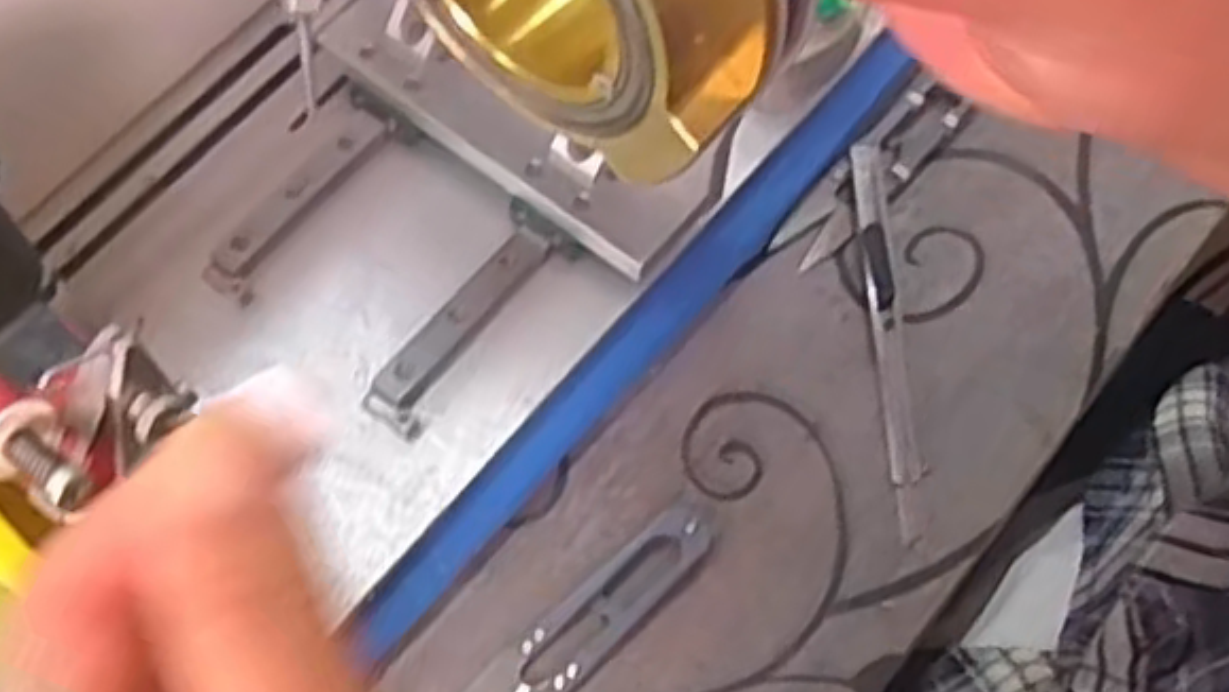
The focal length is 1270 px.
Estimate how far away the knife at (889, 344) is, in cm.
42.6
